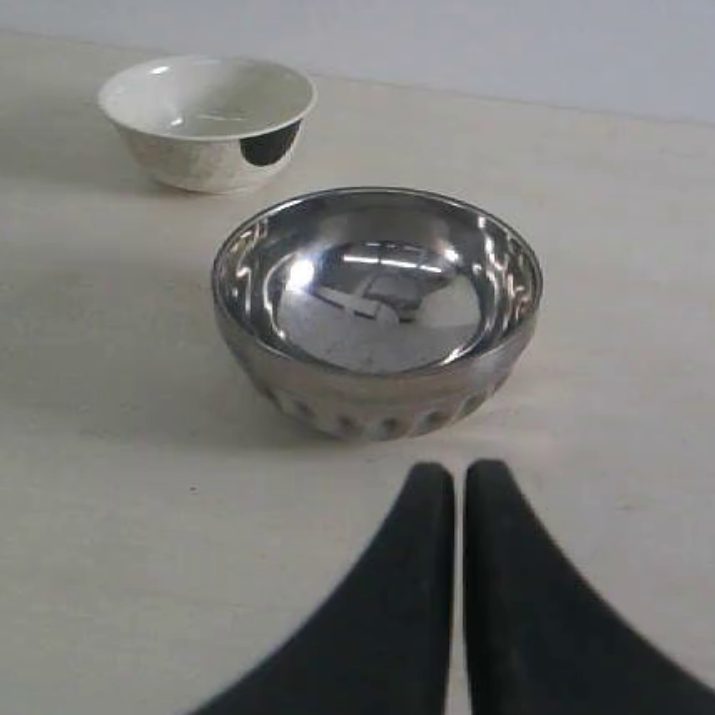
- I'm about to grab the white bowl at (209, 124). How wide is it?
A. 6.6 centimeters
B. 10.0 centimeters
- B
